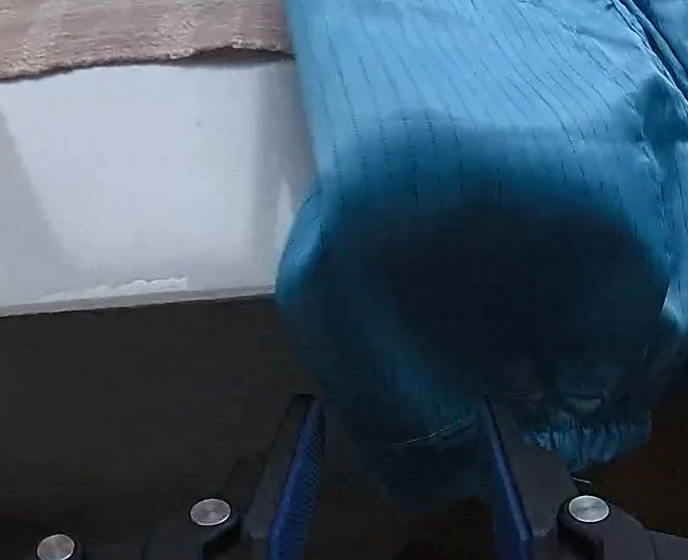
Of the surface at (433, 148) and the surface at (586, 321), which has the smaller depth? Answer: The surface at (433, 148), I think.
Does the camera see the surface at (120, 183) from a shorter distance than the surface at (490, 442)? (yes/no) Answer: No.
Estimate the distance between the camera and the surface at (331, 138). Measure in m. Answer: Somewhere near 0.107 metres.
Give me the depth of the surface at (471, 200). Measure in m. Answer: It's 0.107 metres away.
